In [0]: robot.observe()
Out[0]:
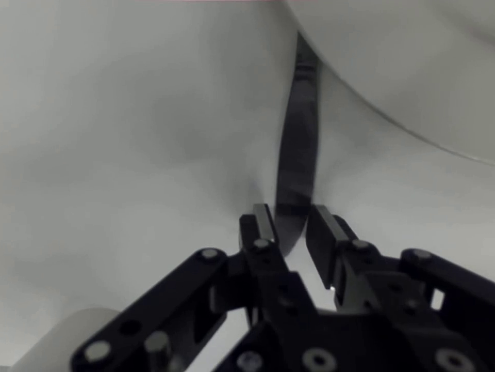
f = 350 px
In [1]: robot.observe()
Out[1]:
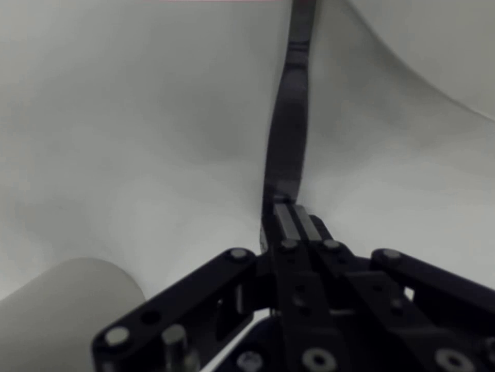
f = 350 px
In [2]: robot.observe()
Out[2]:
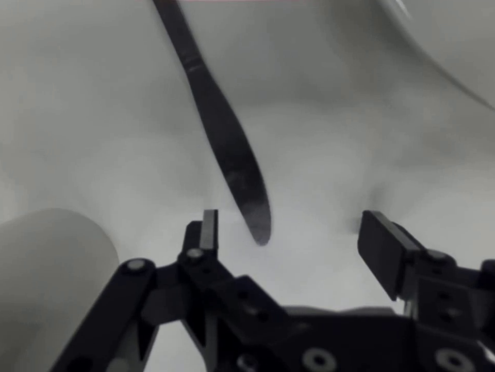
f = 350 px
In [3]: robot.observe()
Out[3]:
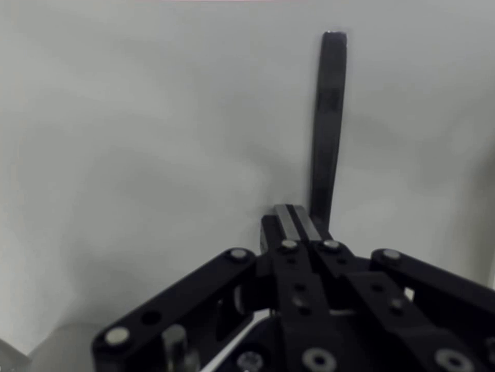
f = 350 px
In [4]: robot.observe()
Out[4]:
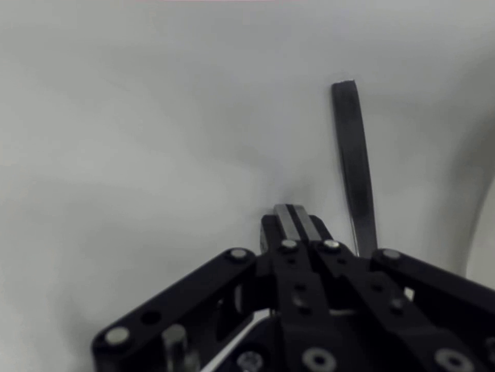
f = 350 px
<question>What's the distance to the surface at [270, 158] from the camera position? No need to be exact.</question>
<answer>164 mm.</answer>
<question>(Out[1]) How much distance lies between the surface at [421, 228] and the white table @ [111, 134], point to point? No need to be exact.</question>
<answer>152 mm.</answer>
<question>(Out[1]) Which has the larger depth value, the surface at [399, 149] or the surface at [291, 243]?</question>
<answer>The surface at [399, 149].</answer>
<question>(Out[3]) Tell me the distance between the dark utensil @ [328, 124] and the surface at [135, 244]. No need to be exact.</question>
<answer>108 mm.</answer>
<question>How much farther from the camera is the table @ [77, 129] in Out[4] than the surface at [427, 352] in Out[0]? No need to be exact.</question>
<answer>87 mm.</answer>
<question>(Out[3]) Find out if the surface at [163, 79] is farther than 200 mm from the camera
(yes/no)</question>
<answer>No.</answer>
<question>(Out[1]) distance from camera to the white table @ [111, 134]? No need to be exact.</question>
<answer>163 mm.</answer>
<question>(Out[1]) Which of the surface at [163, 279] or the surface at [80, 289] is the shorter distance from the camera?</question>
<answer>The surface at [80, 289].</answer>
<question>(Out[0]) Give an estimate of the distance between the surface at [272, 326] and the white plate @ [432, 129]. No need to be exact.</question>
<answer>96 mm.</answer>
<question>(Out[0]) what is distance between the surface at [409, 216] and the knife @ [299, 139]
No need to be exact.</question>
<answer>65 mm.</answer>
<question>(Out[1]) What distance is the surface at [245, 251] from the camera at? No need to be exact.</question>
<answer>122 mm.</answer>
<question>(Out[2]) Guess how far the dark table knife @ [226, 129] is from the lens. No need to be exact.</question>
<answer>161 mm.</answer>
